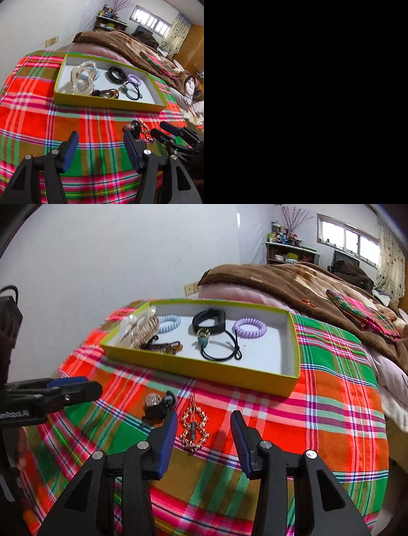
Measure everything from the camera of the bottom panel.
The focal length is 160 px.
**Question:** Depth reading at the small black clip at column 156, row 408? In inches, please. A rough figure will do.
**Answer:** roughly 6 inches

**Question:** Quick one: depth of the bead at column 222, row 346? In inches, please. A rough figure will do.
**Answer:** roughly 8 inches

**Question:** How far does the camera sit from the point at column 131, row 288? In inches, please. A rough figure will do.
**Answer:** roughly 32 inches

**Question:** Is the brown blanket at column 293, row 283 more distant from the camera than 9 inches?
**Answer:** yes

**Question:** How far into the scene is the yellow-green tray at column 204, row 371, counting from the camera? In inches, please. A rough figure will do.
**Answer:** roughly 6 inches

